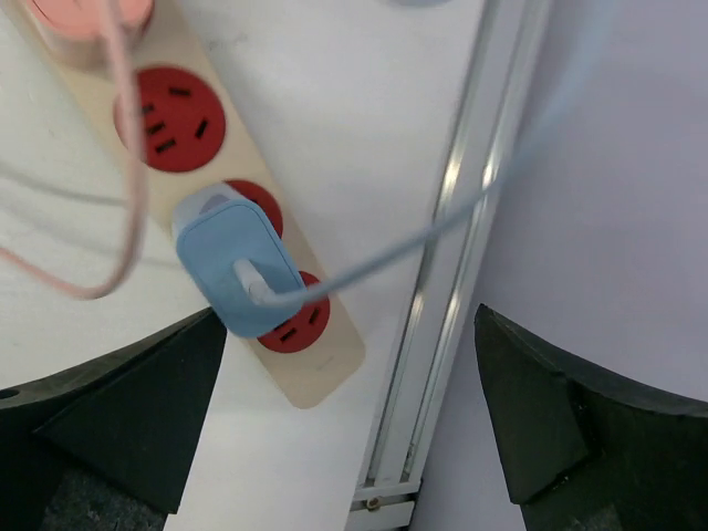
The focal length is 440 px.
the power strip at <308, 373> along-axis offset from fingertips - 1.4 centimeters.
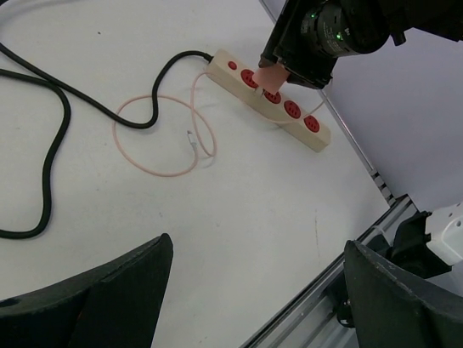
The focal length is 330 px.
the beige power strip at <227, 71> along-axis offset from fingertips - 41.2 centimeters.
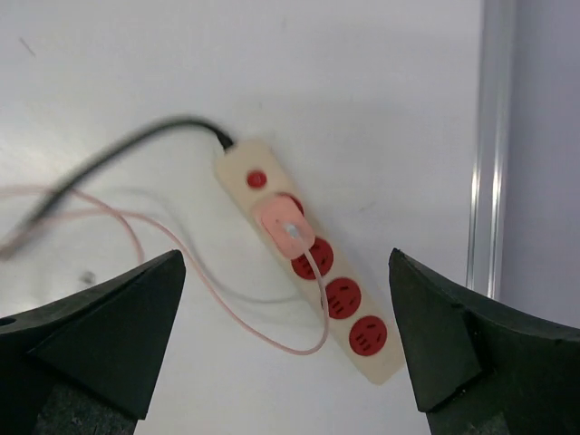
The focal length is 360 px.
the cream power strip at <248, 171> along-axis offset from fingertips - 12.5 centimeters.
